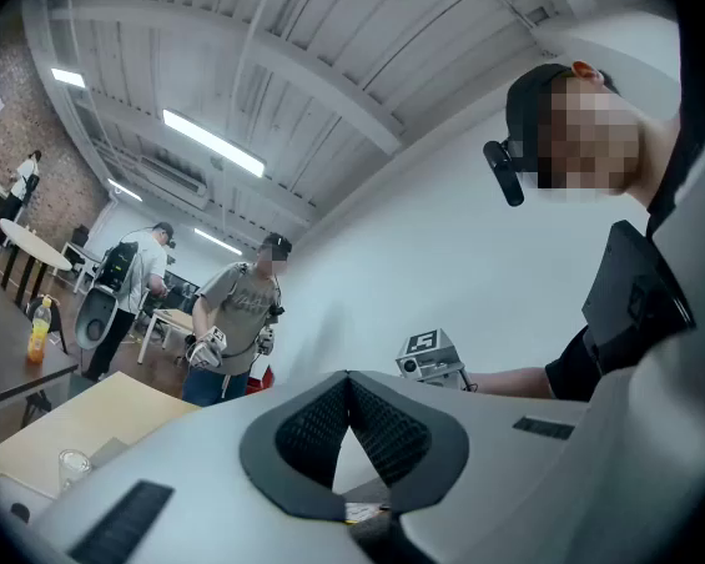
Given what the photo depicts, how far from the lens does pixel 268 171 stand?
7.473 ft

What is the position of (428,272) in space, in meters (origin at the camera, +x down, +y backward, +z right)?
(-0.045, -0.894, 0.374)

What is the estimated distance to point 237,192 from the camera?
2.775m

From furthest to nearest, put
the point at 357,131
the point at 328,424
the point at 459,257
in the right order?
the point at 357,131
the point at 459,257
the point at 328,424

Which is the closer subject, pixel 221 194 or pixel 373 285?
pixel 373 285

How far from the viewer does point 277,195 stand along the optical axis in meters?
2.458

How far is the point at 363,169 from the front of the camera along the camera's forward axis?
1.920 metres

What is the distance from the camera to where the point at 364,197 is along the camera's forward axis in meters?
1.845

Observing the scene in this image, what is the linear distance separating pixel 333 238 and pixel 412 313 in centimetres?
137.2

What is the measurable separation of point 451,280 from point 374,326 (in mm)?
461

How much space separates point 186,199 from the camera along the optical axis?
2.717 meters

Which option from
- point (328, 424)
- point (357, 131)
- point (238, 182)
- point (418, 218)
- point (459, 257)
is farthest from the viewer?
point (238, 182)

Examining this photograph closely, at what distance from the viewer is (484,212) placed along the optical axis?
761 millimetres

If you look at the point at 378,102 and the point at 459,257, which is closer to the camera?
the point at 459,257

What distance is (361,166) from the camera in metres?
1.901

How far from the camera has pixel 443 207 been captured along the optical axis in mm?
977

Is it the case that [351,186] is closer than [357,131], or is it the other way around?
[357,131]

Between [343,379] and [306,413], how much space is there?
31 mm

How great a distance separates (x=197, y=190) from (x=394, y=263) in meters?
3.592

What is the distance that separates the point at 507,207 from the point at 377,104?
1324 millimetres

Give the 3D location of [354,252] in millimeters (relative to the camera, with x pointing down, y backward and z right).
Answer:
(-240, -1524, 20)

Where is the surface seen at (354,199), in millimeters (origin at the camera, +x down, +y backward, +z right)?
(-898, -1934, 29)

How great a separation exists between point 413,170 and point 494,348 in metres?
1.405
